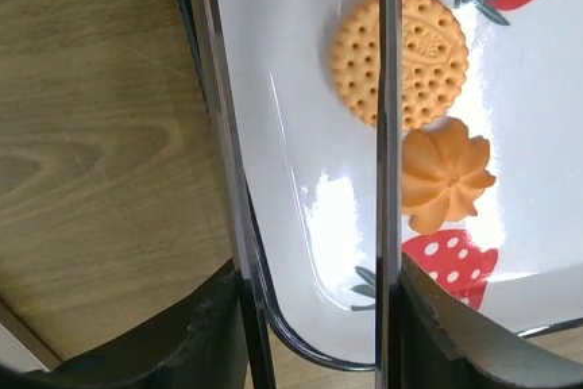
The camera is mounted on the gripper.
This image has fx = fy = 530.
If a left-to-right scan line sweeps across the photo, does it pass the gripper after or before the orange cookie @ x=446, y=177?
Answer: before
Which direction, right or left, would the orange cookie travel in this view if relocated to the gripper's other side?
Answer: left
